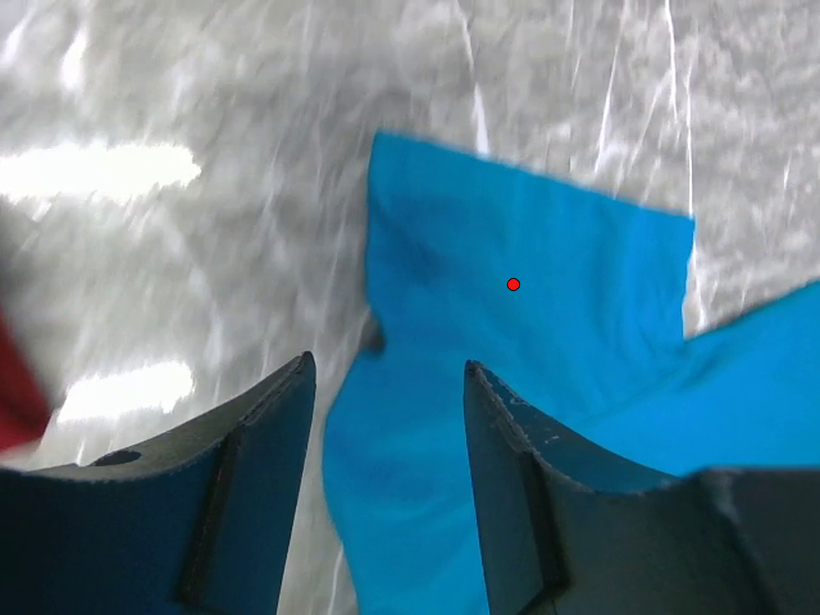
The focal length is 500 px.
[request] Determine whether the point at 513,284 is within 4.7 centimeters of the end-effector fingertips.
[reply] No.
